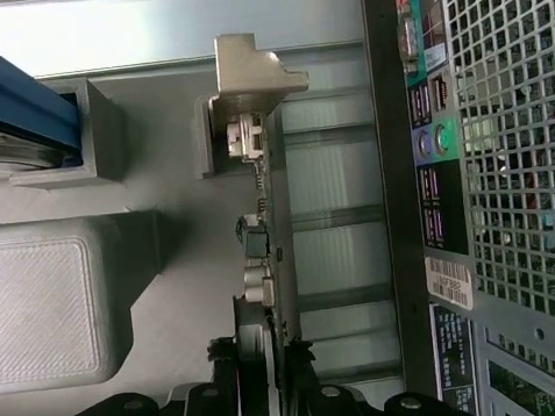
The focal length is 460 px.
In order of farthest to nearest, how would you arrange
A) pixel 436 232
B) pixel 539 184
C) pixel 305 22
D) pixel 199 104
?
pixel 305 22 → pixel 436 232 → pixel 199 104 → pixel 539 184

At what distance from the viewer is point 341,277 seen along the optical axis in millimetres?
225

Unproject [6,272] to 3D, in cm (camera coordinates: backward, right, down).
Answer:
(-7.0, -4.4, 1.0)

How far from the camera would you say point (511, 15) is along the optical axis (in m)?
0.140

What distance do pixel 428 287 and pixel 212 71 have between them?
5.54 inches

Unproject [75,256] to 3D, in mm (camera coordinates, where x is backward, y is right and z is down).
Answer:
(-72, -33, 8)

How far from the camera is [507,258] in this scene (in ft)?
0.510

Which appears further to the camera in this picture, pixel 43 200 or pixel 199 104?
pixel 43 200

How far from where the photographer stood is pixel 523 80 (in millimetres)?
139

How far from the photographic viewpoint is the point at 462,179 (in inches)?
6.93

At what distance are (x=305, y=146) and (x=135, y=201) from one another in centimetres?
8.5

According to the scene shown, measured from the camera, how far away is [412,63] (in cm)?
20.1

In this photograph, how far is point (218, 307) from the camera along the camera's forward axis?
21.6cm

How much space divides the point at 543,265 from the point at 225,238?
128 millimetres

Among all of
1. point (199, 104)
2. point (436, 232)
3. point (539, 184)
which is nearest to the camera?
point (539, 184)

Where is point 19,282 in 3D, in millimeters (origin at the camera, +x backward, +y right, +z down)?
(-70, -42, 12)

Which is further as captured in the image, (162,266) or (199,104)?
(162,266)

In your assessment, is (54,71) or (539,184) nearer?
(539,184)

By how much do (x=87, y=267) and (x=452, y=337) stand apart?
18.8 cm

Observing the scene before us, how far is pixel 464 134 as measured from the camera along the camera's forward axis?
6.73 inches

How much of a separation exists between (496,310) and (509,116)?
67 mm

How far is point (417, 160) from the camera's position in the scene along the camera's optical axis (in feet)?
0.687

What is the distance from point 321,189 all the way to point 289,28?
3.08 inches
